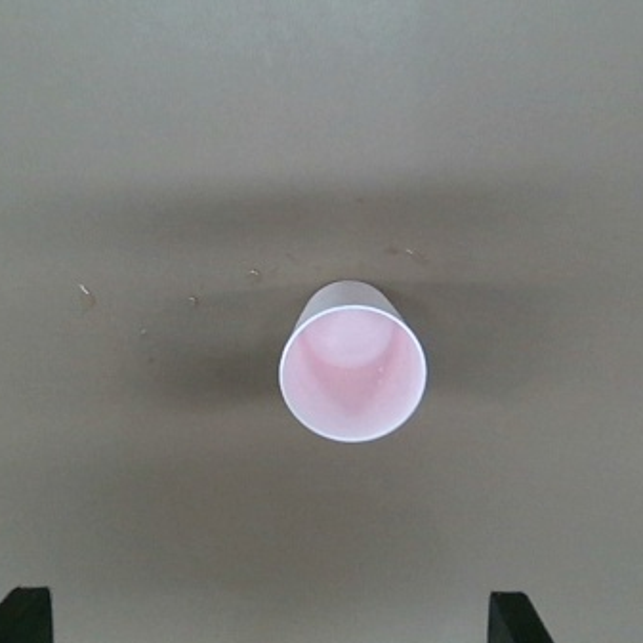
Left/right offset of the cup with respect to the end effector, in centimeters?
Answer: That's 2.8 centimetres right.
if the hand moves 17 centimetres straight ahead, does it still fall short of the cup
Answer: Yes
